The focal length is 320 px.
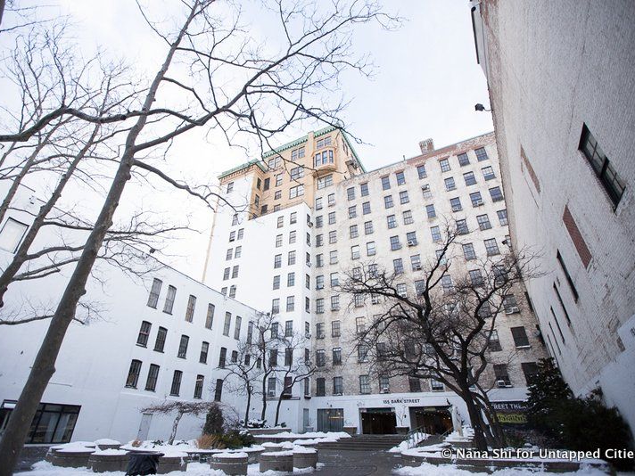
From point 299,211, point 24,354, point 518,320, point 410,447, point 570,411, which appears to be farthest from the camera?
point 299,211

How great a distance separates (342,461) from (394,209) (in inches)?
1227

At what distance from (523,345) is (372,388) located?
15.2 metres

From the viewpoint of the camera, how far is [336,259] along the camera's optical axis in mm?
43179

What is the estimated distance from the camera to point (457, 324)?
17354 millimetres

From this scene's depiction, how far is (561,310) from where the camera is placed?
14.1 meters

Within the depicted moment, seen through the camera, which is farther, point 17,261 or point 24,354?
point 24,354

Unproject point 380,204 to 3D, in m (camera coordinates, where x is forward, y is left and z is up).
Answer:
(43.80, -8.51, 4.58)

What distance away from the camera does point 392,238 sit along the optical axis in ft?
134

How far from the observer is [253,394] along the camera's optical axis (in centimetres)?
3434

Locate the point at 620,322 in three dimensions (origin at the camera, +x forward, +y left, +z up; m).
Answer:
(7.41, -6.80, -1.89)

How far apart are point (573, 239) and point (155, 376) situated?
27359 millimetres

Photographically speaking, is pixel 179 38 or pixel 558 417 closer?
pixel 179 38

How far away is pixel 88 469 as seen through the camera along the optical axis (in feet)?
37.8

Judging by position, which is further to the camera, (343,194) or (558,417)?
(343,194)

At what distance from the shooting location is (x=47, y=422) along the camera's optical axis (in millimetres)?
17444

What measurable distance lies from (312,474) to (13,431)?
11.7 metres

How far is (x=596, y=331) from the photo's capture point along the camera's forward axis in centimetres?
952

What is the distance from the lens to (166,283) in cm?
2721

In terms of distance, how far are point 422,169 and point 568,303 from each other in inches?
1303

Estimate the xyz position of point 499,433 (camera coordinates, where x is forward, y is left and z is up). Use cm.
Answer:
(1596, -893, -961)

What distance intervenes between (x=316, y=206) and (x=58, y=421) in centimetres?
3805

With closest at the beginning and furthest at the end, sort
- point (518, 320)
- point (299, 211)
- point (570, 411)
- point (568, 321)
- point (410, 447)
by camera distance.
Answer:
point (570, 411) < point (568, 321) < point (410, 447) < point (518, 320) < point (299, 211)
